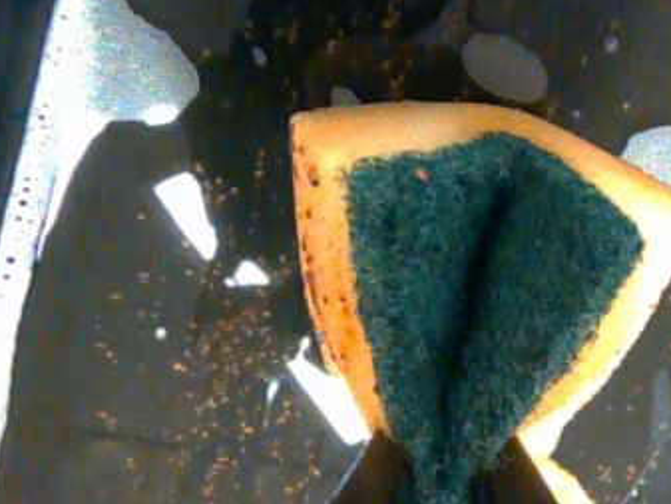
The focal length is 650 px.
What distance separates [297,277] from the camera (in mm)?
125

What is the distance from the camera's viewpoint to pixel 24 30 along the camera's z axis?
10.0 cm

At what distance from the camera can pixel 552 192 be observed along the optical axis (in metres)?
0.077

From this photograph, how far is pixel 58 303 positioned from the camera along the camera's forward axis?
12.6cm

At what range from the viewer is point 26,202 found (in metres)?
0.117

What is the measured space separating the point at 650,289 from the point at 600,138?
45 mm

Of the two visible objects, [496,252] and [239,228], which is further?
[239,228]

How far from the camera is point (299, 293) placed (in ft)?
0.414

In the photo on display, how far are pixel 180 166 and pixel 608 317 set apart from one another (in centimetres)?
7.4

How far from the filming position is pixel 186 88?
0.109 m

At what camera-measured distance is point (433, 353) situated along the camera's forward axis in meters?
0.083

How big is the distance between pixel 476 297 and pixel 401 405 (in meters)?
0.017

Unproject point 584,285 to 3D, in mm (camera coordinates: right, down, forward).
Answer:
(30, 4, 75)

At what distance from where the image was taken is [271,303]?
127 mm

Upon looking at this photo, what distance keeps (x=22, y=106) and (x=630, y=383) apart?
0.421 ft

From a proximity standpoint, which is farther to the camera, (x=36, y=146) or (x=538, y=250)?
(x=36, y=146)

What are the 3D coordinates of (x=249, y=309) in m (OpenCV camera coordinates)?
(-0.016, 0.011, 0.128)

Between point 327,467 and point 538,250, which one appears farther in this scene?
point 327,467

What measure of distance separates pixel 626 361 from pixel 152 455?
0.102 m

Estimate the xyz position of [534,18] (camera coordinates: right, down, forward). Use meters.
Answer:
(0.033, -0.039, 0.103)

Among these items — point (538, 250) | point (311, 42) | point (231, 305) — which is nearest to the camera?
point (538, 250)

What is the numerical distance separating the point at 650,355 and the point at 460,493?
2.84 inches

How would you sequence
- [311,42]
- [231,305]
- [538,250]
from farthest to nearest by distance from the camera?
[231,305]
[311,42]
[538,250]
